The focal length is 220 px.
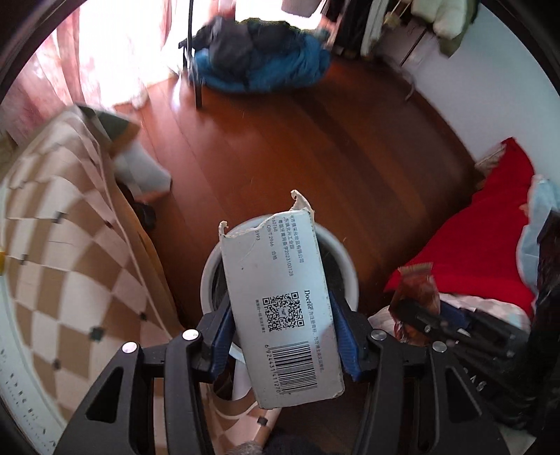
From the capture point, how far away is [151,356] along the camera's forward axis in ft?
0.207

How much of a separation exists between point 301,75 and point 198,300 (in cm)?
89.5

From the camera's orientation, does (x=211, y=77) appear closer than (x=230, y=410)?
No

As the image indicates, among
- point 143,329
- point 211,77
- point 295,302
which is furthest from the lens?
point 211,77

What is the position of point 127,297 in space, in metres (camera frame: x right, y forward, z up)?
(-0.160, 0.173, -0.063)

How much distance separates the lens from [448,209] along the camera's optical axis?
0.840m

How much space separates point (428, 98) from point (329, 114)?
40.84 inches

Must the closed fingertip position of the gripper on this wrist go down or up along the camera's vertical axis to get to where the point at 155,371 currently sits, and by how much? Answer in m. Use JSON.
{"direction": "down", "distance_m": 0.017}

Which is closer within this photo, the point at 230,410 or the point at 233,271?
the point at 233,271

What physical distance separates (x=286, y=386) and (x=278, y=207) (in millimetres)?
590

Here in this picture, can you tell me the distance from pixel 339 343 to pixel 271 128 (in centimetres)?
79.7

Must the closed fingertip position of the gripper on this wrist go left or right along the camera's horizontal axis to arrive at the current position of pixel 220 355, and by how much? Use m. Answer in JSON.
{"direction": "left", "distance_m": 0.024}

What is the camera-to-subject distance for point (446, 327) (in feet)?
0.349

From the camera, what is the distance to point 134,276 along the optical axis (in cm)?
21.2

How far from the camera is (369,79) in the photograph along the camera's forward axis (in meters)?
1.028

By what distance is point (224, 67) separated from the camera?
56.0 centimetres

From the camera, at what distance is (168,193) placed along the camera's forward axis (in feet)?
1.956

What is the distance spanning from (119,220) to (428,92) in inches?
72.93

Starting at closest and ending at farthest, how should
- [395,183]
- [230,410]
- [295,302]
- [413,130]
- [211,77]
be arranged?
[295,302]
[230,410]
[211,77]
[395,183]
[413,130]

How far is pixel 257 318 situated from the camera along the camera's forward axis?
0.305 ft

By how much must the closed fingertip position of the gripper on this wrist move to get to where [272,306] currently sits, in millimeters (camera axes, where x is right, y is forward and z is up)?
(-4, -37, 3)

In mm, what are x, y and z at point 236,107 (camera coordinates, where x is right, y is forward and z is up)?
(-184, 738, 524)

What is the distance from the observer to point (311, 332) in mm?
93

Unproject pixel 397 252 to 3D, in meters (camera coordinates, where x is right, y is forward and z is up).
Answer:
(0.422, 0.697, -0.058)

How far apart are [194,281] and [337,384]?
53.3 cm

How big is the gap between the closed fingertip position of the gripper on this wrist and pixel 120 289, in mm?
168

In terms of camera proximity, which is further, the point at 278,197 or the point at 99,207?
the point at 278,197
